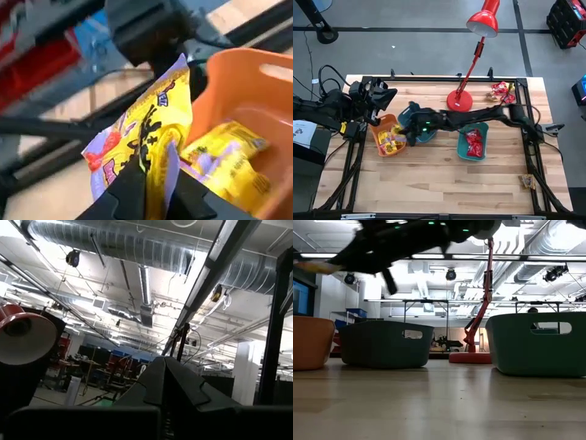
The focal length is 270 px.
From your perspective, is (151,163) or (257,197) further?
(257,197)

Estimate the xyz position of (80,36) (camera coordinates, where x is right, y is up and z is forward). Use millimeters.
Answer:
(-528, 580, 2119)

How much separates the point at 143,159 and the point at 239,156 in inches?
7.34

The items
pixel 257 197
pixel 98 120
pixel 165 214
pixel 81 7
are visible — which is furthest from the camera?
pixel 81 7

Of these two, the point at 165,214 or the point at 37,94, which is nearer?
the point at 165,214

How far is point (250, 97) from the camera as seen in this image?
311 millimetres

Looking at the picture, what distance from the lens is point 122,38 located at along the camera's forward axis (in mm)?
290

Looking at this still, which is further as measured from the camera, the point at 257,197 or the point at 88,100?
the point at 88,100

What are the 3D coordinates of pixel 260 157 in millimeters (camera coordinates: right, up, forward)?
(113, -48, 276)

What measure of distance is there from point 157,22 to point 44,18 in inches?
25.05

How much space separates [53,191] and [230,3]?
0.426m

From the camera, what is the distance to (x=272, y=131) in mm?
288

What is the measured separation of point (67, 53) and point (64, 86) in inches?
12.72

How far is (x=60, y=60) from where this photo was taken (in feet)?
6.580

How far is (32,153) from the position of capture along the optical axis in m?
0.450

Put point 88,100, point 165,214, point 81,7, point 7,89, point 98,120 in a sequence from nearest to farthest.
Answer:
point 165,214
point 98,120
point 88,100
point 81,7
point 7,89

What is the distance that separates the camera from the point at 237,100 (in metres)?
0.320

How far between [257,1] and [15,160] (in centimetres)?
48.1

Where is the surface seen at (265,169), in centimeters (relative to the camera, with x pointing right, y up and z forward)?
(11.4, -5.8, 26.6)

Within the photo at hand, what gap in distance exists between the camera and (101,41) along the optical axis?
6.983ft

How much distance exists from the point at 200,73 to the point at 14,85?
2.050m

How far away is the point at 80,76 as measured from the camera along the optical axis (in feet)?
7.187

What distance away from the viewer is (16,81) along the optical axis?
6.628ft
